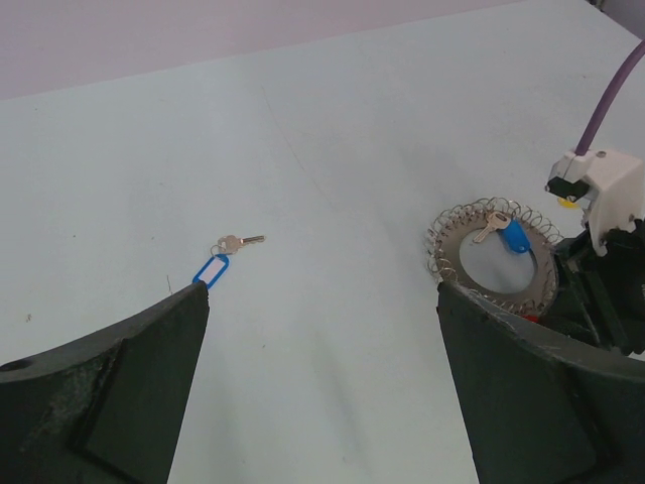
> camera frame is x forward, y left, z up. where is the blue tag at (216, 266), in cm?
(42.9, 12.0, -2.4)
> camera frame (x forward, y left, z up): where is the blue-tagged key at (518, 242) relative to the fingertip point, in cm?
(29.8, -22.2, 2.1)
